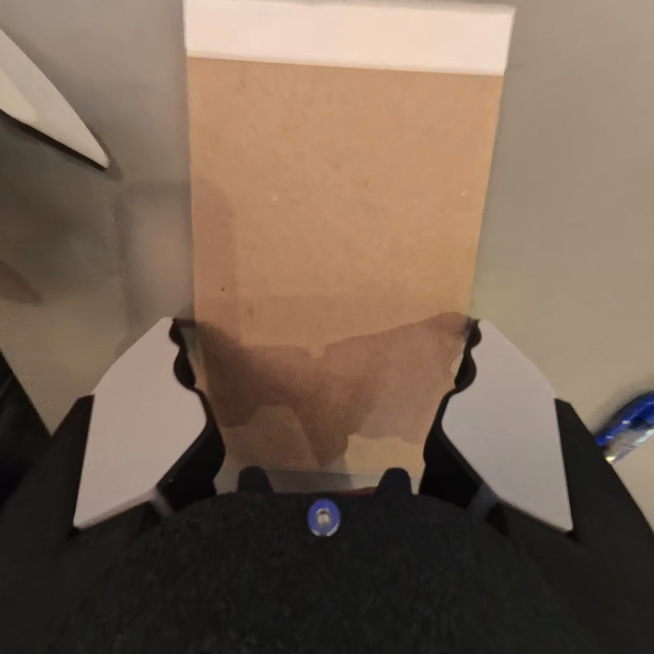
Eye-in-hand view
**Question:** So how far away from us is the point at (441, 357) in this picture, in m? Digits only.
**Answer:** 0.137

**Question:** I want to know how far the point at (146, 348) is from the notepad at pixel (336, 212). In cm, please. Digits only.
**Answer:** 9.4

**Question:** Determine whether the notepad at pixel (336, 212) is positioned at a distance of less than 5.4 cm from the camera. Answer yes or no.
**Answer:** no

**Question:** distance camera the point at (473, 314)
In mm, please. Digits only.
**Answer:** 133

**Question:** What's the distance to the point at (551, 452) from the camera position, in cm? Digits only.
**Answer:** 6.4

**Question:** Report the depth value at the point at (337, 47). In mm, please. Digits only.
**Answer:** 114

